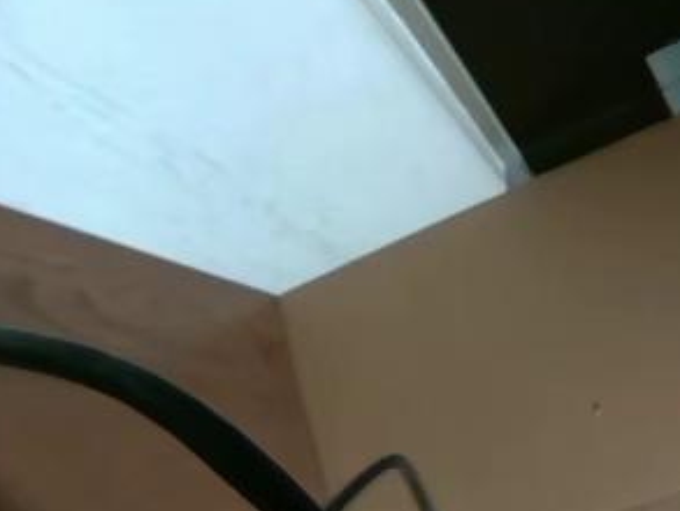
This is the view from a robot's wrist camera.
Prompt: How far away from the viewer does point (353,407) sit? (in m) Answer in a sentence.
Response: From where the picture was taken, point (353,407) is about 0.994 m away.

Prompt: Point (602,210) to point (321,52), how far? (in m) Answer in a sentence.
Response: The segment joining point (602,210) and point (321,52) has a length of 0.469 m.

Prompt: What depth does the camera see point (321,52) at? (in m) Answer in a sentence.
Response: The camera is separated from point (321,52) by 0.598 m.

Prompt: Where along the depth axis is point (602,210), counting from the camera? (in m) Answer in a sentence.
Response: The camera sees point (602,210) at a depth of 0.911 m.

